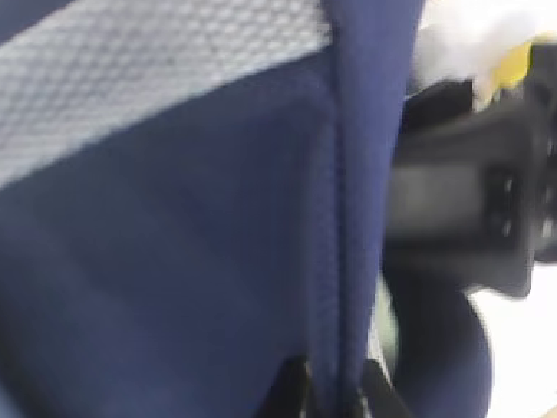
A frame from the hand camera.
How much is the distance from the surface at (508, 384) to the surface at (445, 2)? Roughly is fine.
223 mm
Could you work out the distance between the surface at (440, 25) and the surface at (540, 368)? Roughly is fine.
215 mm
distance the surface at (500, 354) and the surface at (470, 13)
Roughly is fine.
197 mm
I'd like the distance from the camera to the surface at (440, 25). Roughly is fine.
384 mm
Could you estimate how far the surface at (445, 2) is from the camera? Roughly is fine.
388 mm
